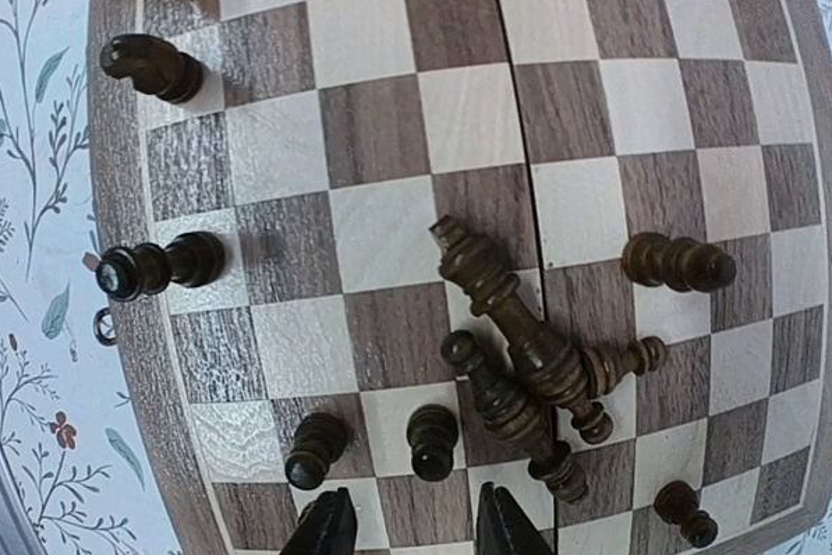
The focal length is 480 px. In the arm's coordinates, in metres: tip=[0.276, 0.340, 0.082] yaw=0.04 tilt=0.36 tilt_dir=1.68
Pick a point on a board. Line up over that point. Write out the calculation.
Board: pixel (569, 94)
Going straight down, the gripper lands at: (414, 459)
Error right in the image ≈ 0.048 m
Error up in the image ≈ 0.098 m
Image right, in the arm's axes = (cos(yaw), sin(yaw)) = (cos(0.04), sin(0.04)) = (0.999, 0.040)
Image up, in the arm's axes = (-sin(yaw), cos(yaw)) = (-0.040, 0.999)
Move = error right × image right + error up × image up = 0.048 × (0.999, 0.040) + 0.098 × (-0.040, 0.999) = (0.044, 0.100) m
Goal = tip + move = (0.276, 0.340) + (0.044, 0.100) = (0.320, 0.440) m
Distance to move = √(0.044² + 0.100²) = 0.109 m
Lined up before moving (within 0.02 m)? 0.109 ≥ 0.02, so no
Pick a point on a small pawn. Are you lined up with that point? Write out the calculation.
Small pawn: pixel (678, 499)
Going straight down, the gripper lands at: (414, 459)
Error right in the image ≈ 0.091 m
Error up in the image ≈ -0.036 m
Image right, in the arm's axes = (cos(yaw), sin(yaw)) = (cos(0.04), sin(0.04)) = (0.999, 0.040)
Image up, in the arm's axes = (-sin(yaw), cos(yaw)) = (-0.040, 0.999)
Move = error right × image right + error up × image up = 0.091 × (0.999, 0.040) + (-0.036) × (-0.040, 0.999) = (0.092, -0.032) m
Goal = tip + move = (0.276, 0.340) + (0.092, -0.032) = (0.368, 0.308) m
Distance to move = √(0.092² + (-0.032)²) = 0.097 m
Lined up (within 0.02 m)? 0.097 ≥ 0.02, so no
